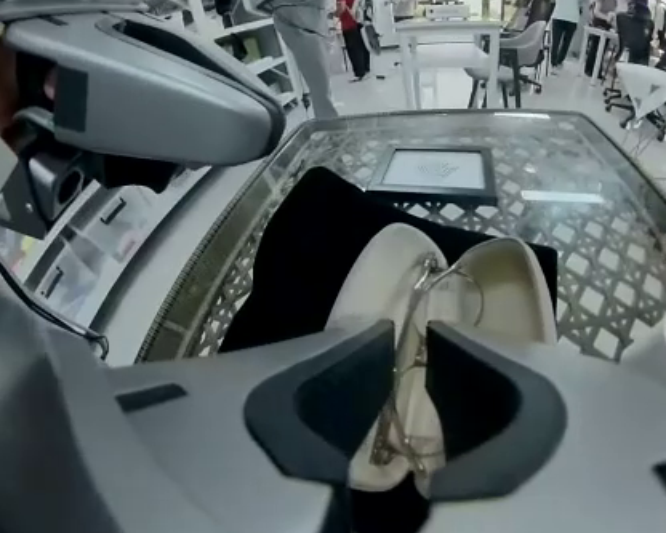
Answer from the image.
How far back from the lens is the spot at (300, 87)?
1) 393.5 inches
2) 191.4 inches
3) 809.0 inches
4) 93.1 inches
4
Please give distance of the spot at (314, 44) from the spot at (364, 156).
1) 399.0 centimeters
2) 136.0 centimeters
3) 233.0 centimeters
2
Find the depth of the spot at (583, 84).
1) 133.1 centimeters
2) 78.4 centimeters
1
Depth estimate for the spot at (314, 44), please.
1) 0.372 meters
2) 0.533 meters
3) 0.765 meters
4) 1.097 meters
4
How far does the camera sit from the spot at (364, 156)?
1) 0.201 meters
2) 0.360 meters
2
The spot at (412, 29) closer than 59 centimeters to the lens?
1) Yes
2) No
2
